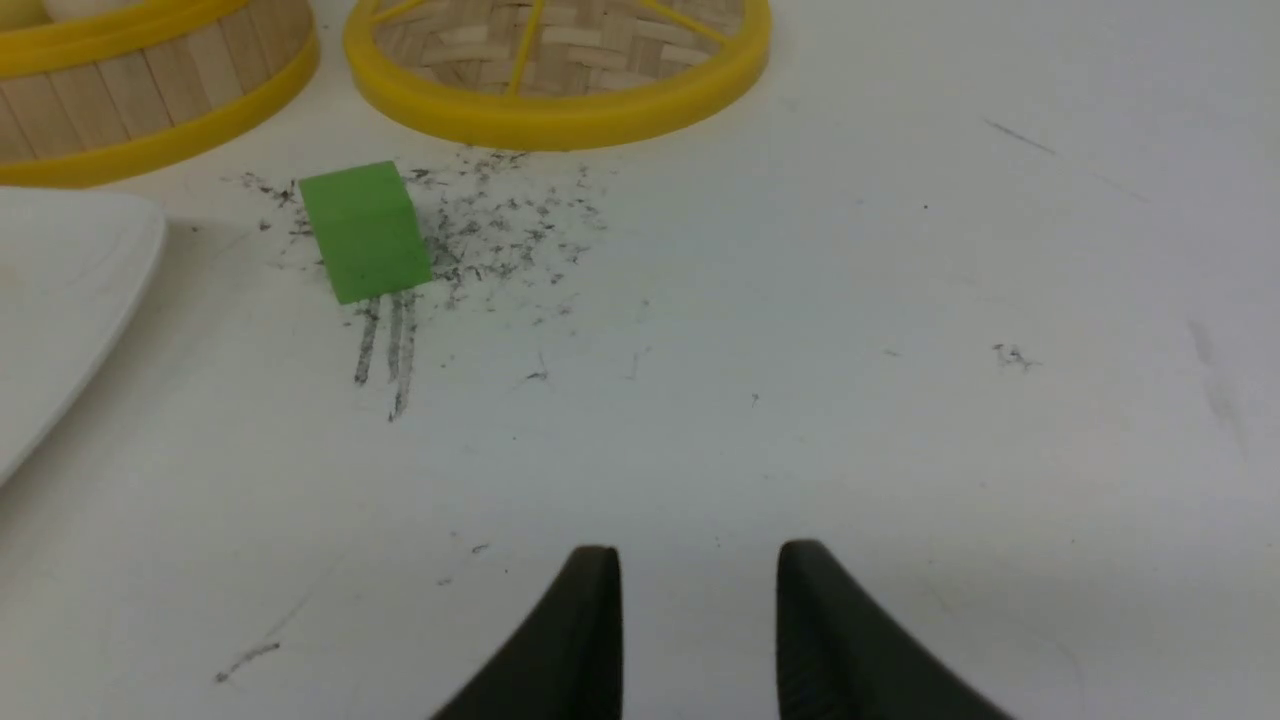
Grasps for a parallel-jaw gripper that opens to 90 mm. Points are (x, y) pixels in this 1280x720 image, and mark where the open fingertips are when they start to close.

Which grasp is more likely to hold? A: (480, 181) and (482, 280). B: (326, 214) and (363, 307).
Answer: B

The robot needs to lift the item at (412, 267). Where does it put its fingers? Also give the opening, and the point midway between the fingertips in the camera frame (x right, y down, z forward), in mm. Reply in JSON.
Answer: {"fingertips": [[294, 270], [446, 233]], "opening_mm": 57, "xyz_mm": [-110, -48, 346]}

